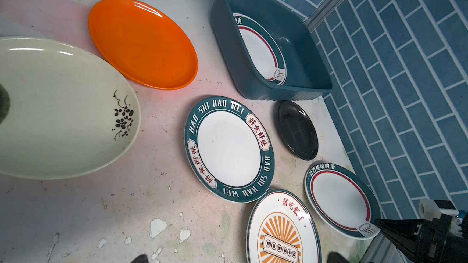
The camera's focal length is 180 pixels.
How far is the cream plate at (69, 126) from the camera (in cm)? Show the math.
True span ~ 15.0 cm
Edge pixels: (63, 43), (63, 178)
Span in pixels = 178 - 43 = 135 px
Depth = focal length * true span / span in pixels = 180 * 15.0 / 135 = 20.0 cm
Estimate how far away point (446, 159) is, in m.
0.50
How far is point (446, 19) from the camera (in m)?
0.46
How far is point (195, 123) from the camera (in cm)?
28.7
